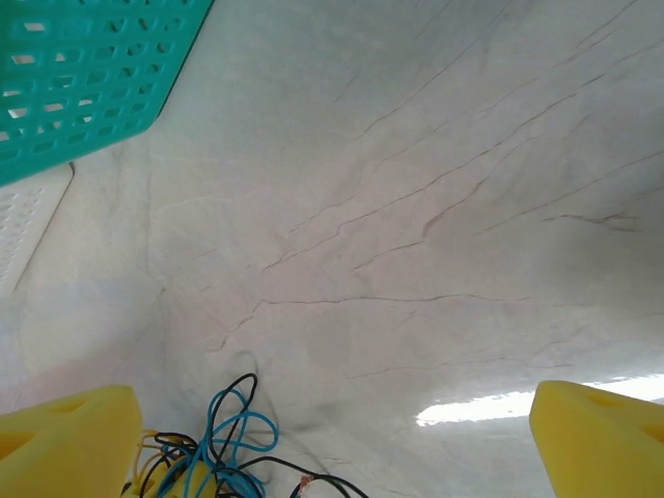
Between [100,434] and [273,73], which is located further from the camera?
[273,73]

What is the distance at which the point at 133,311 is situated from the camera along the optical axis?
0.27m

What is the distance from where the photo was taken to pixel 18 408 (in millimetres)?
537

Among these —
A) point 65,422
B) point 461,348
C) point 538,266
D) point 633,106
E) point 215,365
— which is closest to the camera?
point 65,422

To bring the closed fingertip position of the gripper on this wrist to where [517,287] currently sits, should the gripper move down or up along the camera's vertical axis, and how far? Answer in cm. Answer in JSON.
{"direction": "up", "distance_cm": 2.4}

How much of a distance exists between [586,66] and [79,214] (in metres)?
0.30

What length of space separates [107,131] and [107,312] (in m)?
0.17

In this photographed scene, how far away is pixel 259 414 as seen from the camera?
220 mm

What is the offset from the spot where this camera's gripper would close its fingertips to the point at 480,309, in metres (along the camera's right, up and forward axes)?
(0.049, 0.016, 0.040)

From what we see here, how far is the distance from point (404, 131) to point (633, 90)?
0.197 feet

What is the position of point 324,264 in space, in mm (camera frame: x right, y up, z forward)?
(-1, -6, 167)

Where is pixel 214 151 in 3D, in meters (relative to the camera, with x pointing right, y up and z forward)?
(-0.052, 0.045, 0.187)

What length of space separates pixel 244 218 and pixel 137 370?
180 millimetres

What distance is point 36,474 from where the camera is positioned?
0.209 feet

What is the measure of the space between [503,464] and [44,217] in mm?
324

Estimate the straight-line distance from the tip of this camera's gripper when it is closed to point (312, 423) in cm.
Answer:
11.6

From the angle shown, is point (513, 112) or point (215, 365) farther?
point (215, 365)

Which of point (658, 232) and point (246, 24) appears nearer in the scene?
point (658, 232)

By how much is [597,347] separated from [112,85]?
0.18 m

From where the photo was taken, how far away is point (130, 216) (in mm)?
244

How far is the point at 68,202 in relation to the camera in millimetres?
286

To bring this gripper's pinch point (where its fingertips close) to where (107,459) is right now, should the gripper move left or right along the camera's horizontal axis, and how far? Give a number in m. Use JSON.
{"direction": "left", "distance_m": 0.047}

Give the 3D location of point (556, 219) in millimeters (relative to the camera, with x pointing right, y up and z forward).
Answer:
(64, 9, 114)

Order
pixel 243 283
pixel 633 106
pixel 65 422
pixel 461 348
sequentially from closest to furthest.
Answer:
1. pixel 65 422
2. pixel 633 106
3. pixel 461 348
4. pixel 243 283

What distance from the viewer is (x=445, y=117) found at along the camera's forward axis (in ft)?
0.41

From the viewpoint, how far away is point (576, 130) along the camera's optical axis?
10.5 centimetres

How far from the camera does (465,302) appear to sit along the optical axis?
5.34 inches
